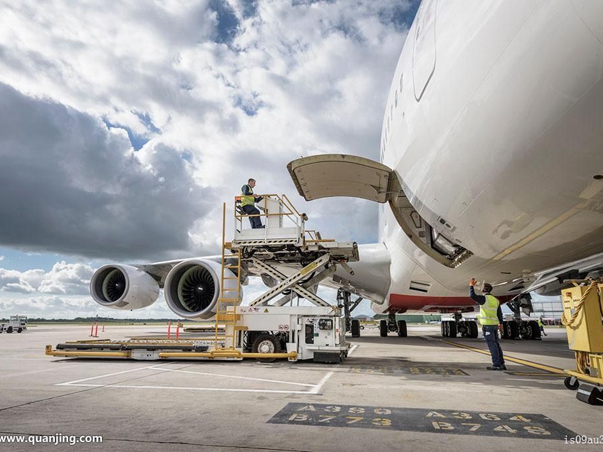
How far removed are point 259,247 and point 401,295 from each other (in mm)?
7018

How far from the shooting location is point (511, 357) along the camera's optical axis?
10.3 meters

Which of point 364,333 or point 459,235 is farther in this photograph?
point 364,333

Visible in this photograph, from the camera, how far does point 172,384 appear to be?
5579mm

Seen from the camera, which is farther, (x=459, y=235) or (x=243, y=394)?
(x=459, y=235)

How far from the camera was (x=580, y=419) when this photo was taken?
154 inches

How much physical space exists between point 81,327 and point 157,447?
1828 inches

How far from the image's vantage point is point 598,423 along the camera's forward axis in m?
3.74

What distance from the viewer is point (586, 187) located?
4192 millimetres

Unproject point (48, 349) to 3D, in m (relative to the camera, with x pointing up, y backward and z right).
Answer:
(-2.45, -8.68, -5.00)

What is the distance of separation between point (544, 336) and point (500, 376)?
1803cm

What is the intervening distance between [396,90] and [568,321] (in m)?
4.27

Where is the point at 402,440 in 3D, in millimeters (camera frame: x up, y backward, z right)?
(-1490, -3125, 702)

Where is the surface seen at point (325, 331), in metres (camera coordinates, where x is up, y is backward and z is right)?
(-1.99, -8.39, 0.44)

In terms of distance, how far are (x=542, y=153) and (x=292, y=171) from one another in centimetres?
432

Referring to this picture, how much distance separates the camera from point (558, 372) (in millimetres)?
7328

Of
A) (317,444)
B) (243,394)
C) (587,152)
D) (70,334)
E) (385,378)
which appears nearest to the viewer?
(317,444)

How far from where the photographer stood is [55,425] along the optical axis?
3.40 metres

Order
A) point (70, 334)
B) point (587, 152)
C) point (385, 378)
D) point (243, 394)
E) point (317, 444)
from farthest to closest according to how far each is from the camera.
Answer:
point (70, 334) → point (385, 378) → point (243, 394) → point (587, 152) → point (317, 444)

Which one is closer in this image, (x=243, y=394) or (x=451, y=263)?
(x=243, y=394)

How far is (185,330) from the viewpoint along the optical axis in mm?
20072

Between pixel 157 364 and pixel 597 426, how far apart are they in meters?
6.81

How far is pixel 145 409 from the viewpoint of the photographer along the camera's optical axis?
13.3 feet
